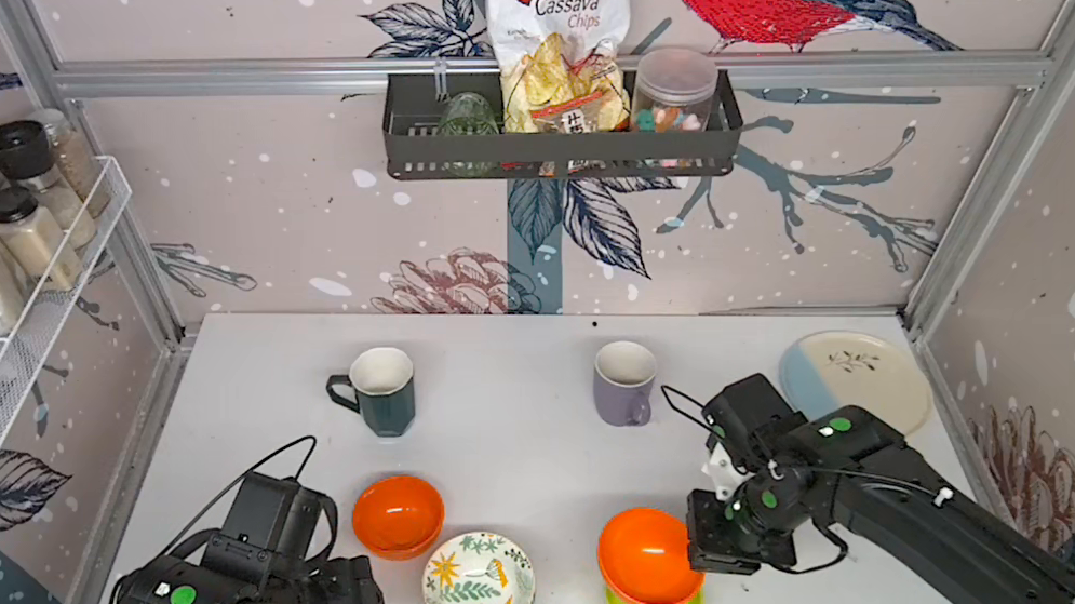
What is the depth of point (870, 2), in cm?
91.7
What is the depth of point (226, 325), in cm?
125.1
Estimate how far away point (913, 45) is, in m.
0.961
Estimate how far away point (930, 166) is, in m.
1.108
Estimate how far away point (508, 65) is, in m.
0.856
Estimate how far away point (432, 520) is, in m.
0.966
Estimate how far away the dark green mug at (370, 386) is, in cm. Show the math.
Opposite edges: (370, 346), (370, 426)
Actual size ≈ 10.6 cm
Apparent size = 426 − 346 = 80 px
Focal length ≈ 790 px
Depth = focal length × actual size / apparent size = 790 × 10.6 / 80 = 104.7 cm
